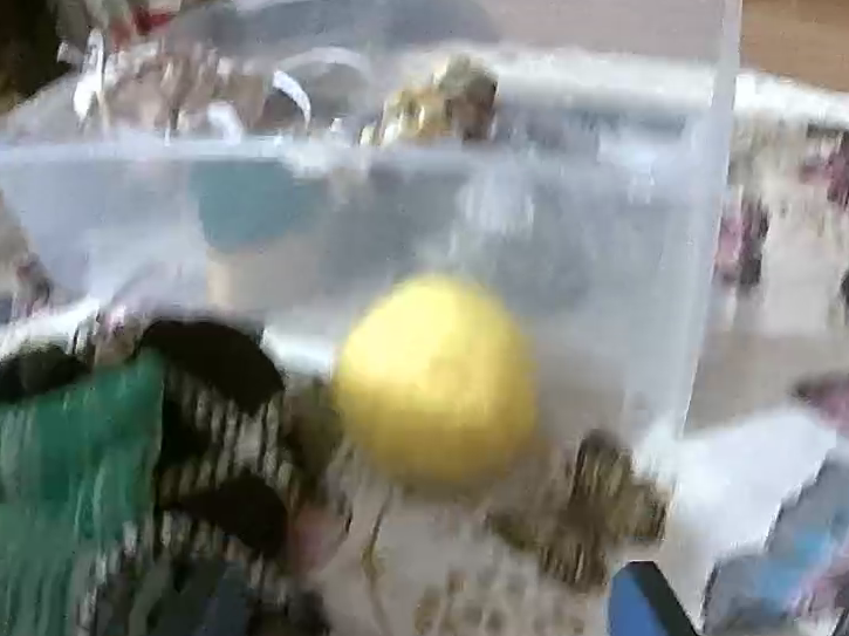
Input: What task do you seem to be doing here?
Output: I seem to be moving a round object into or out of a clear plastic container, though the blur makes it hard to be sure.
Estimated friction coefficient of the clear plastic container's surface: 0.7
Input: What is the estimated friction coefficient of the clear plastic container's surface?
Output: The estimated friction coefficient of the container's surface is 0.7.
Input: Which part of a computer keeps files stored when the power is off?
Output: The storage drive, such as an SSD.
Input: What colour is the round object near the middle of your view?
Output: The round object is yellow.
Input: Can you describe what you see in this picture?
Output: A blurry view shows a round object in front of a clear plastic container, with patterned fabrics and green cloth around it.
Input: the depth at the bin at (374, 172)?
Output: approximately 0.166 meters
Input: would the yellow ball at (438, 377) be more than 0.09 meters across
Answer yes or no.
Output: no
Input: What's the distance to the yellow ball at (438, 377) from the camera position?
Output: approximately 0.160 meters
